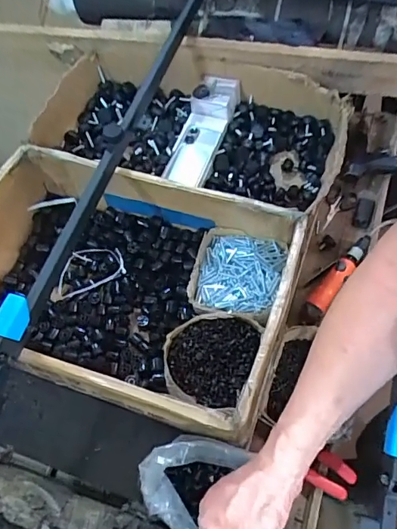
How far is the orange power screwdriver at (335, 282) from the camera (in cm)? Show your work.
Edge pixels: (366, 234), (309, 317)
Physical size parallel to the image plane ≈ 18.9 cm
Size in pixels = √((366 − 309)² + (317 − 234)²) = 101 px
Focal length ≈ 450 px
Distance = focal length × physical size / size in pixels = 450 × 18.9 / 101 = 84.2 cm
